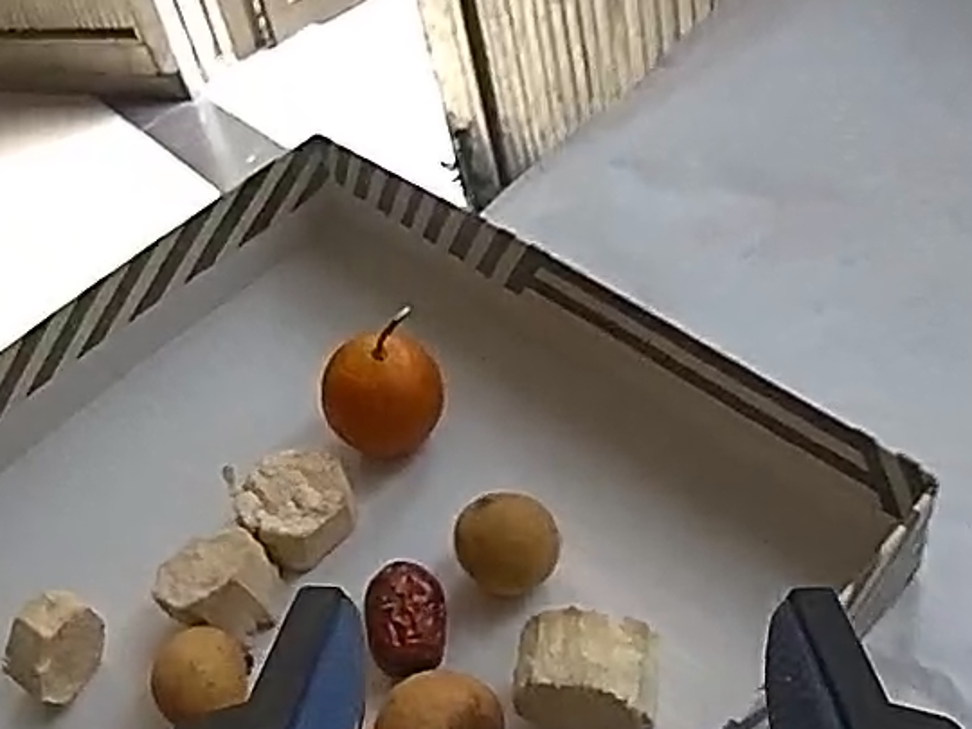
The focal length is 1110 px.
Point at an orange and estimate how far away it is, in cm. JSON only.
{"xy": [382, 389], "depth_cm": 27.7}
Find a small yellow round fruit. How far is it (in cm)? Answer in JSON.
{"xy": [503, 535], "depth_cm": 24.9}
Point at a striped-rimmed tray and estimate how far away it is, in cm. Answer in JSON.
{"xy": [702, 486], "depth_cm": 27.0}
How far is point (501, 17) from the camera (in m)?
1.200
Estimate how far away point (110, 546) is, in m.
0.284
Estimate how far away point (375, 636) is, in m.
0.246
